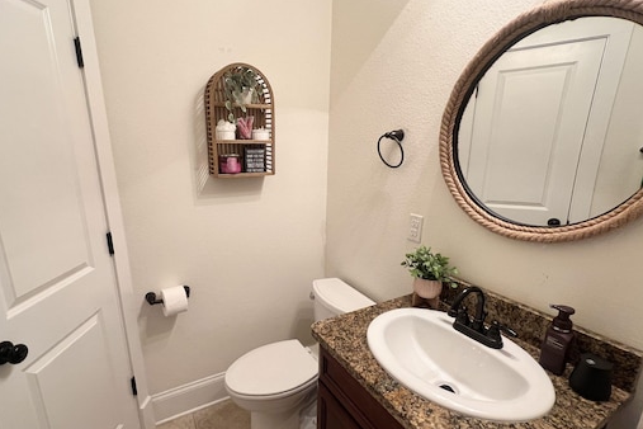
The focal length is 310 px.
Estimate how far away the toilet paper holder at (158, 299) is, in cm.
149.8
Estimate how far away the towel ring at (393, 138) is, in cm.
131.0
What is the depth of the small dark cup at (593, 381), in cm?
71.7
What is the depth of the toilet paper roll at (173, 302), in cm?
149.6
